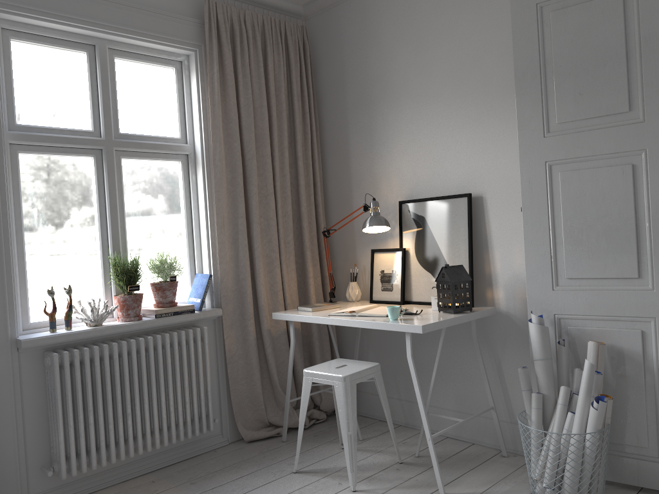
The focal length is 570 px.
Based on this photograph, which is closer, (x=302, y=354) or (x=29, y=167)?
(x=29, y=167)

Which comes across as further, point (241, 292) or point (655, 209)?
point (241, 292)

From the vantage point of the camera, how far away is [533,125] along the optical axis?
8.84ft

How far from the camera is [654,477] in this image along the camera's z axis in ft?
8.08

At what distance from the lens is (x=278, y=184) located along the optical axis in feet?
11.9

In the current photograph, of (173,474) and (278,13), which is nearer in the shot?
(173,474)

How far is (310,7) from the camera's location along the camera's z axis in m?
3.86

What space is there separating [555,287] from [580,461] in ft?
2.54

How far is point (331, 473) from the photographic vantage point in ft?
9.52

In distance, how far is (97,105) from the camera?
307 centimetres

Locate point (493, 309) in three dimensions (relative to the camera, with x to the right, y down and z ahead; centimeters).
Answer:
(86, 34, 300)

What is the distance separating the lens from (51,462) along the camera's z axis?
276 cm

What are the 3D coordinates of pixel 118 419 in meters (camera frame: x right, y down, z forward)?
(-1.06, 0.87, 2.86)

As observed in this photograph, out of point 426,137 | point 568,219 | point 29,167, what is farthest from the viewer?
point 426,137

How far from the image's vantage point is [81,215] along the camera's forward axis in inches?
119

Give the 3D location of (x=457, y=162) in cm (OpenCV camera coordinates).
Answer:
(71, -46, 318)

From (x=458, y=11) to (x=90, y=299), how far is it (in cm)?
249

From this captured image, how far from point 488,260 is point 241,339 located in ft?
4.97

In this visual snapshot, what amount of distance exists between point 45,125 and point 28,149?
164 mm

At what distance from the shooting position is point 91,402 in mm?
2773

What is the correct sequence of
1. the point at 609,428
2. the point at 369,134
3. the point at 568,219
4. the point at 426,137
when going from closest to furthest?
the point at 609,428 → the point at 568,219 → the point at 426,137 → the point at 369,134

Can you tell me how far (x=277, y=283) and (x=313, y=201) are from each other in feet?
2.09

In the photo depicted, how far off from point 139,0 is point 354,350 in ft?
8.02
